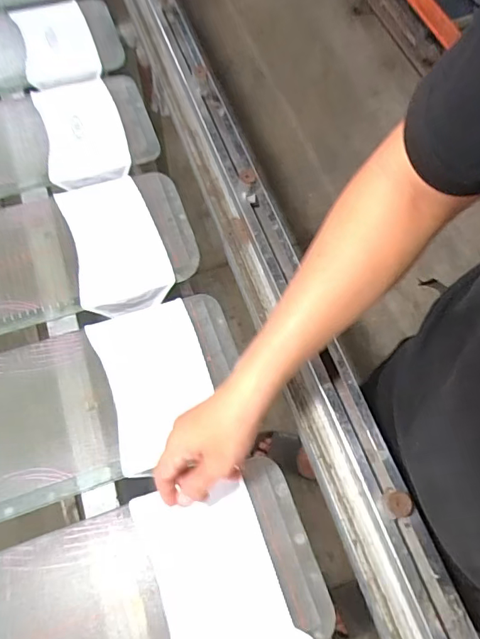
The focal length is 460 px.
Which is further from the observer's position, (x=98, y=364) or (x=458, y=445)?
(x=98, y=364)

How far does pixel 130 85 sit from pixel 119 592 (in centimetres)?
78.8

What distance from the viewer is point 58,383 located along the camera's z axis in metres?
0.588

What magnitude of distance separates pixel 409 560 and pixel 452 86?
17.48 inches

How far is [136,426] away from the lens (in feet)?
1.863

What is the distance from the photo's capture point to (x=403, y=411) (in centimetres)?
42.3

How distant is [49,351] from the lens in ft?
1.976

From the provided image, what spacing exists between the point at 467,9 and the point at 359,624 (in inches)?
95.48

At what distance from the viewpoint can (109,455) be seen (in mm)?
551

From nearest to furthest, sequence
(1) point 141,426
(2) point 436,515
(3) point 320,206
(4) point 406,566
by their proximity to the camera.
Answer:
(2) point 436,515
(4) point 406,566
(1) point 141,426
(3) point 320,206

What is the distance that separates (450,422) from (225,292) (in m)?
1.255

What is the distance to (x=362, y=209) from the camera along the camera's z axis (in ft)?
1.263

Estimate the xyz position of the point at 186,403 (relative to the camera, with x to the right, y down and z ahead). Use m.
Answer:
(-0.066, 0.106, 0.581)

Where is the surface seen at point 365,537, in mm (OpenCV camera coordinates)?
(139, 241, 513)

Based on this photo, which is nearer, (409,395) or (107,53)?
(409,395)

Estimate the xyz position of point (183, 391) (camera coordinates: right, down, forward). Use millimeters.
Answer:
(-72, 91, 587)

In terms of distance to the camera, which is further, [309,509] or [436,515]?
[309,509]

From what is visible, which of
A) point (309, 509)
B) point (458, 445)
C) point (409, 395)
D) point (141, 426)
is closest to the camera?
point (458, 445)

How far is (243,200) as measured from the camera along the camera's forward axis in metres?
0.689

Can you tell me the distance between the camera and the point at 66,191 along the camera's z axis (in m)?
0.731

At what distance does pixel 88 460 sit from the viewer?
549mm

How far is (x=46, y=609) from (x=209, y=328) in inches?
14.25

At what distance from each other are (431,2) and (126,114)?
182.3 centimetres
